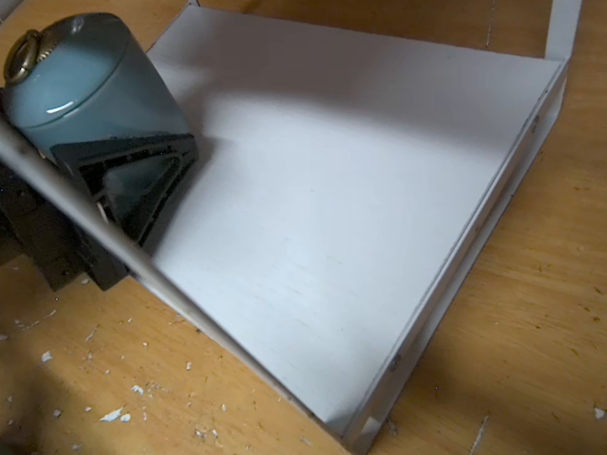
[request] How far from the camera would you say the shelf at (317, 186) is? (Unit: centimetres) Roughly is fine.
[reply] about 23 cm
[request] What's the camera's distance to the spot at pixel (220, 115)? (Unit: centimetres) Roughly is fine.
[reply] about 29 cm
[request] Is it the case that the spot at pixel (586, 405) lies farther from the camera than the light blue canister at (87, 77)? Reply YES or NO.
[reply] NO
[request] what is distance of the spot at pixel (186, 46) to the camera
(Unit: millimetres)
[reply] about 344 mm
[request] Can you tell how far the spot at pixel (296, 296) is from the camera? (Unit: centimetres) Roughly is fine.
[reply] about 20 cm
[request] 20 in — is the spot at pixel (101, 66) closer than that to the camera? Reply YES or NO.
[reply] YES
